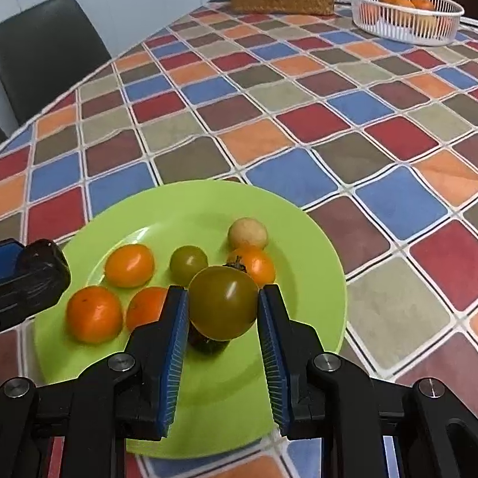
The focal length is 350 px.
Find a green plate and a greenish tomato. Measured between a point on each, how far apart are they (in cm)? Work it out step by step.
Green plate: at (222, 412), depth ≈ 17.3 cm
Greenish tomato: at (187, 259), depth ≈ 24.2 cm
Gap in the image plane ≈ 8.1 cm
Depth gap = 24.2 - 17.3 = 6.9 cm
Straight-line distance = sqrt(gap in the image plane^2 + depth gap^2) = sqrt(8.1^2 + 6.9^2) = 10.6 cm
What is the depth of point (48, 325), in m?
0.221
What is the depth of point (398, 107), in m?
0.401
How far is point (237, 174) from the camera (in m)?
0.342
